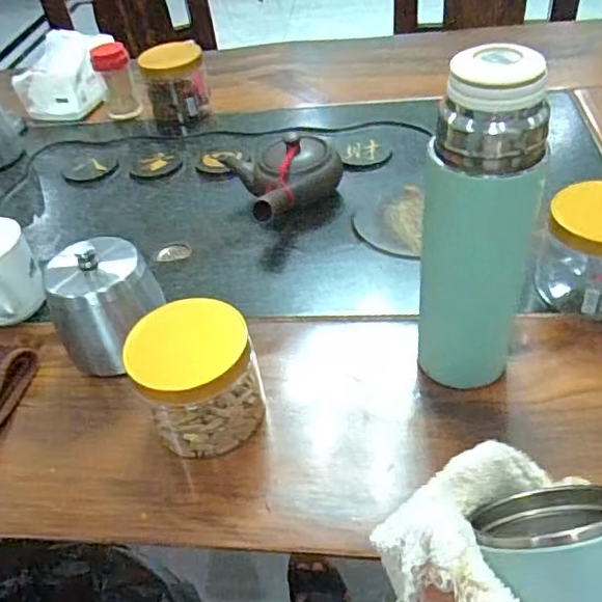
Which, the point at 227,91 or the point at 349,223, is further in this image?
the point at 227,91

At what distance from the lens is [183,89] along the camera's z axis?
2.607 ft

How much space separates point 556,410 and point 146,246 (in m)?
0.427

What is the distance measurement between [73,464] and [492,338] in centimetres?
31.2

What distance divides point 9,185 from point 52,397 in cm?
38.0

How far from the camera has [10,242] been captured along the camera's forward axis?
52.5cm

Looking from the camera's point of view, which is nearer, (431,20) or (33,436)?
(33,436)

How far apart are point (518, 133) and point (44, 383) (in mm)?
408

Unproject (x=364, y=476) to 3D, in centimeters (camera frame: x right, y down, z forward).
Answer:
(4.3, 11.7, 39.9)

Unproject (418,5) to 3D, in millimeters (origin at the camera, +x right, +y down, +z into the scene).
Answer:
(273, -684, 1386)

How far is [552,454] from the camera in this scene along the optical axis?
0.396m

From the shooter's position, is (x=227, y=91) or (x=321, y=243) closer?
(x=321, y=243)

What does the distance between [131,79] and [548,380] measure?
2.213 ft

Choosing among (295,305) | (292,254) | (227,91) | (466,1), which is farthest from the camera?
(466,1)

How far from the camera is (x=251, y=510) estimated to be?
0.390 metres

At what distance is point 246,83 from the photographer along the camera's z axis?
0.868 m

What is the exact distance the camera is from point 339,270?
0.556 metres

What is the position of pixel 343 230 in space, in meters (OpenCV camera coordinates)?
(0.042, -0.070, 0.602)

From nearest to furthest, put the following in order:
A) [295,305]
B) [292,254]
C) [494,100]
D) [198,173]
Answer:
[494,100]
[295,305]
[292,254]
[198,173]

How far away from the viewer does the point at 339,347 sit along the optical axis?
49.0 cm

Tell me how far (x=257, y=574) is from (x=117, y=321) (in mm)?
725

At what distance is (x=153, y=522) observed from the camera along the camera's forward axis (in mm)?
391

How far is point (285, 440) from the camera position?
42.8 cm
